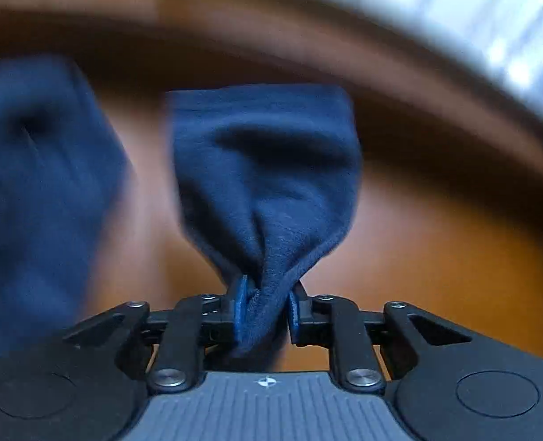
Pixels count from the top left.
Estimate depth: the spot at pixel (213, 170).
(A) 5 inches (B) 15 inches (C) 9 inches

(A) 5 inches

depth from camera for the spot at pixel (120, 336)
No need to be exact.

3 inches.

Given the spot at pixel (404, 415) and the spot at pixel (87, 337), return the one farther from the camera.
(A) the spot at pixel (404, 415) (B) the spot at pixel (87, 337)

(B) the spot at pixel (87, 337)

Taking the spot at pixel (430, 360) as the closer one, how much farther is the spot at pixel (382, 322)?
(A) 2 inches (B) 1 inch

(B) 1 inch

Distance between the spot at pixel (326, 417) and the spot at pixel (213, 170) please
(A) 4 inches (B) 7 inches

(A) 4 inches

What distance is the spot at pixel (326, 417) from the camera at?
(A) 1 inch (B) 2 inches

(B) 2 inches

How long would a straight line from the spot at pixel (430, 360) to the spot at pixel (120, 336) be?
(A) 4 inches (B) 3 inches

(B) 3 inches

